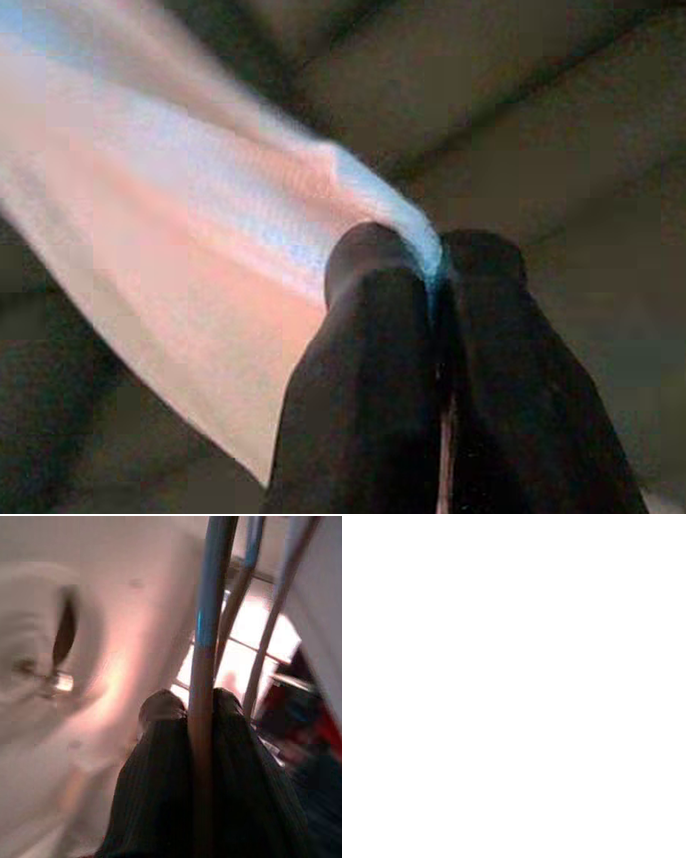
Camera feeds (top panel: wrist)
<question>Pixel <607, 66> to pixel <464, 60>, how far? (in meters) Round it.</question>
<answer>0.19 m.</answer>
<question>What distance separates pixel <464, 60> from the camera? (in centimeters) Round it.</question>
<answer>82 cm.</answer>
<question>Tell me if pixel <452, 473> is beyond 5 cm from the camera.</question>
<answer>Yes.</answer>
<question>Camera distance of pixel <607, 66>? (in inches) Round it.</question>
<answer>30 in.</answer>
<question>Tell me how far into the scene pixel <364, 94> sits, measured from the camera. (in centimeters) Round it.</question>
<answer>86 cm.</answer>
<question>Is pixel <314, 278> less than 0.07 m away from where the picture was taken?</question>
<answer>No.</answer>
